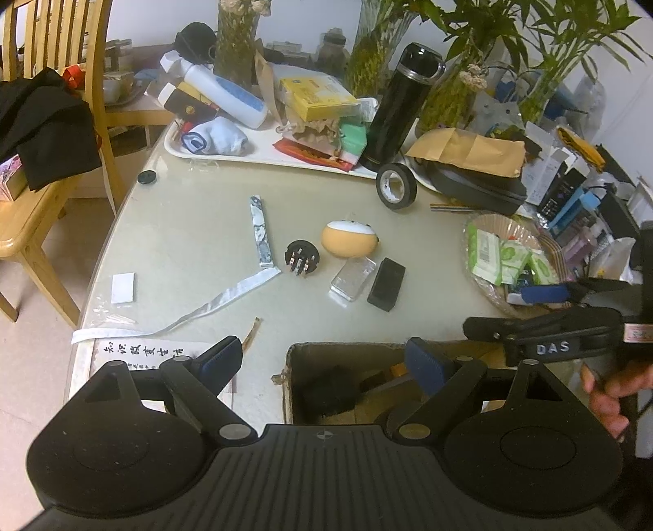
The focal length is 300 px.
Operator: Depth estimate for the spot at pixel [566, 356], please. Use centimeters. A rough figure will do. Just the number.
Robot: 13
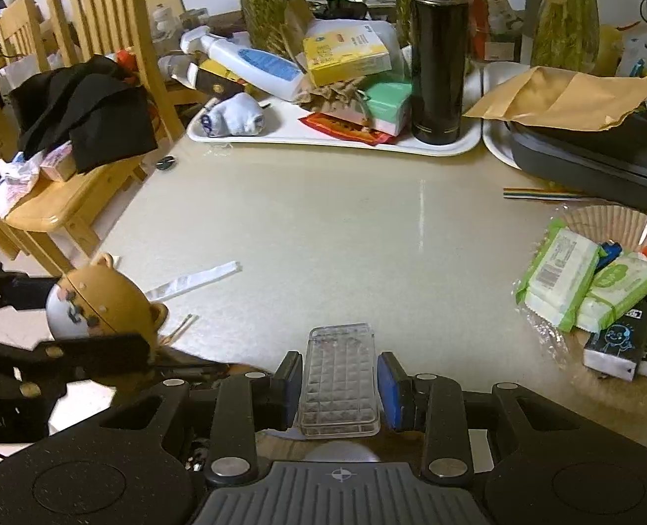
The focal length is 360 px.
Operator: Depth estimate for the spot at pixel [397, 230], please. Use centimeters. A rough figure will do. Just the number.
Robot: 38
